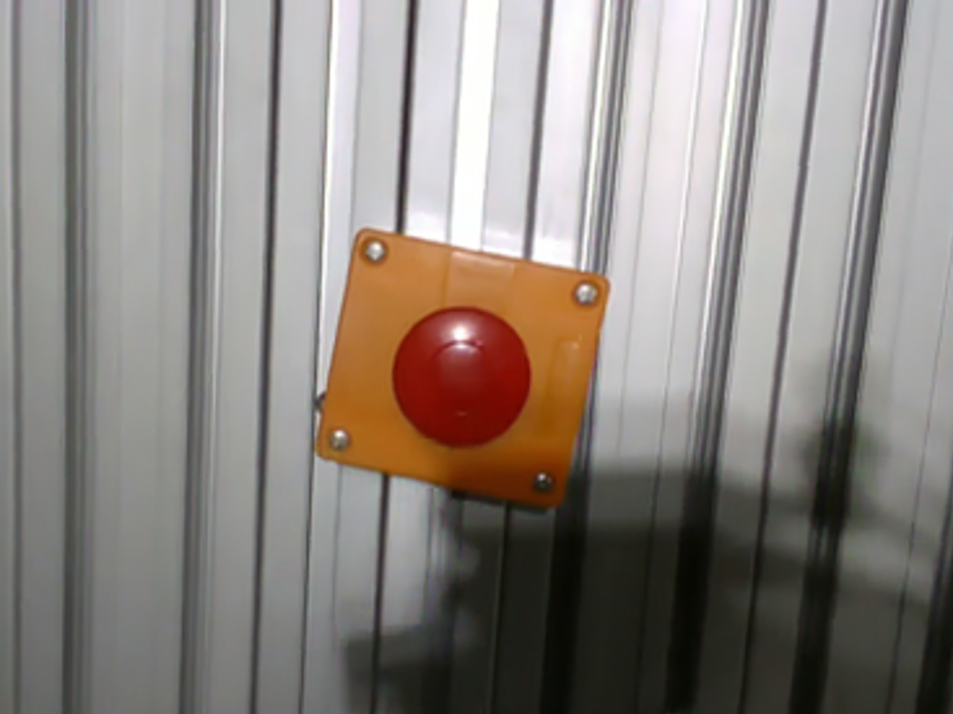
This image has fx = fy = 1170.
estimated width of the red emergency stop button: 4 cm
